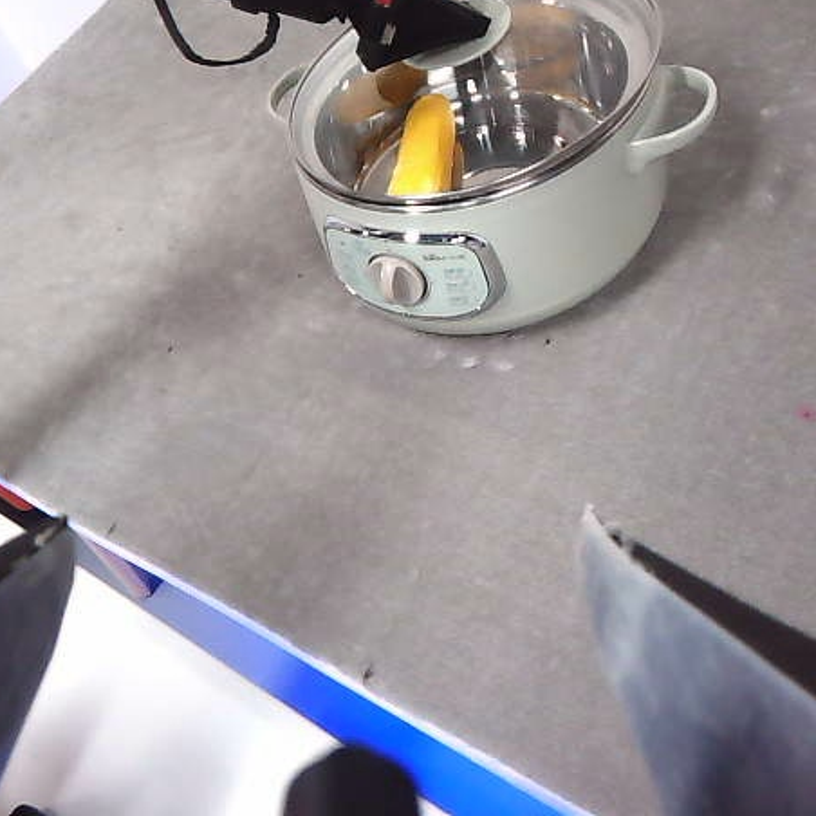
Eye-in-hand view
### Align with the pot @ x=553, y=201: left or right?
Easy: right.

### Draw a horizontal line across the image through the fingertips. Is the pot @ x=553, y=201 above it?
Yes.

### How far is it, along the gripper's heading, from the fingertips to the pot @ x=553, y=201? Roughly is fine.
36 centimetres ahead.

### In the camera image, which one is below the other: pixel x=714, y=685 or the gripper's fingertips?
Pixel x=714, y=685 appears below the gripper's fingertips in the camera image.

